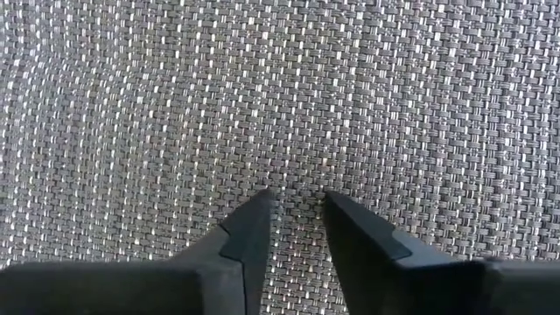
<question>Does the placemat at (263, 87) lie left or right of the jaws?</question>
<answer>Left</answer>
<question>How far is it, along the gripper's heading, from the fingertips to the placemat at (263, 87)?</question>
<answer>Around 20 millimetres</answer>
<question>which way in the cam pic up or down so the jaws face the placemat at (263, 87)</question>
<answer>Up</answer>
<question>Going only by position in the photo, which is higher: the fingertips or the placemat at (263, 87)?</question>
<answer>The placemat at (263, 87)</answer>
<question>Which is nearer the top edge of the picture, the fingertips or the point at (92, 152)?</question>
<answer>The point at (92, 152)</answer>
